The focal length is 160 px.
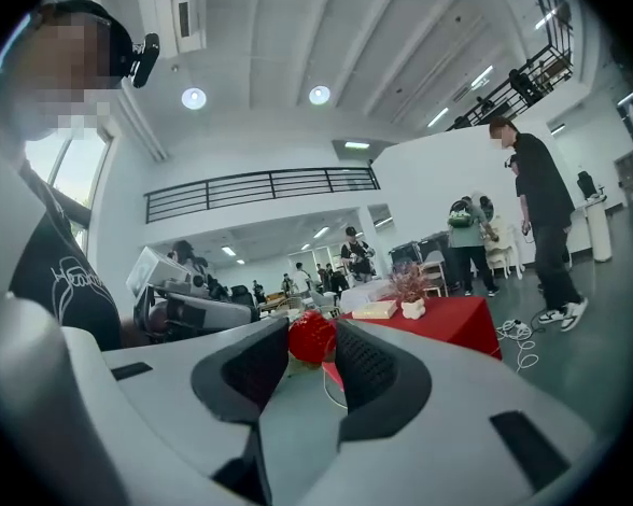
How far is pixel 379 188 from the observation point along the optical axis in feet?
14.35

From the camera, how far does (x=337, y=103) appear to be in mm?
3988

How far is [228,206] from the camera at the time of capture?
3.14 m

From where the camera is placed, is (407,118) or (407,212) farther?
(407,118)

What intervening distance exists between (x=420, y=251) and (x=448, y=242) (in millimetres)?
569

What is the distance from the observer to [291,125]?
12.563 feet

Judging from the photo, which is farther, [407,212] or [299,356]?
[407,212]

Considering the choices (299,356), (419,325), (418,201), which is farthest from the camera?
(418,201)

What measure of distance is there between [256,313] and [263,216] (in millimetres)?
3444

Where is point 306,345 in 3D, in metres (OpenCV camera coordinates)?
(-0.007, 0.062, 0.103)

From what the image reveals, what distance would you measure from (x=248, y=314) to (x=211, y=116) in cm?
558.7

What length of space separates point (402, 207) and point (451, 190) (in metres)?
1.33

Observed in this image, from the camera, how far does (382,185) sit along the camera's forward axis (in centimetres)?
417.4

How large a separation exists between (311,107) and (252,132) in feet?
6.78

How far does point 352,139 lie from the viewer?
14.370ft

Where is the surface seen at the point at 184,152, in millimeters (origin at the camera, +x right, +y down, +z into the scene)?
(-3377, -2517, 2998)

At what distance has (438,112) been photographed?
346.7 centimetres

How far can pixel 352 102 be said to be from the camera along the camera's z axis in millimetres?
3997

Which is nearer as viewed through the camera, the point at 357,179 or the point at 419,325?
the point at 419,325

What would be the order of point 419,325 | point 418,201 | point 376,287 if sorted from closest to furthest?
point 419,325
point 376,287
point 418,201

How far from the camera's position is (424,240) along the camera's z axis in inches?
110.41

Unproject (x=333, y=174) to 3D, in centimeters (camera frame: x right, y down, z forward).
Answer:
(46.0, -212.4, 412.3)

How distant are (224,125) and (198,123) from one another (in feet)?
2.54
